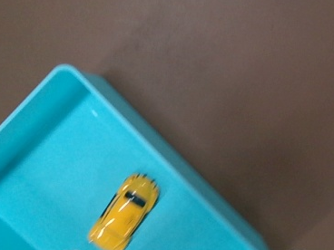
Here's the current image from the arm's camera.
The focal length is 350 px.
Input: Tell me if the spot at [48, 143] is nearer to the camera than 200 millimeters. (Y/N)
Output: N
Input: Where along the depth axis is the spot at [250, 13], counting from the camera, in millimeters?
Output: Somewhere near 400 millimeters.
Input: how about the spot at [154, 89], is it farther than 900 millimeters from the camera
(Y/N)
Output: N
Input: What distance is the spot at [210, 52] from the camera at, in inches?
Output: About 16.2 inches from the camera.
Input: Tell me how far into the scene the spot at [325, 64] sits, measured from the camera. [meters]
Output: Roughly 0.399 meters from the viewpoint.
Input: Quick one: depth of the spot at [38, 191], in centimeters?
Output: That's 46.1 centimeters.
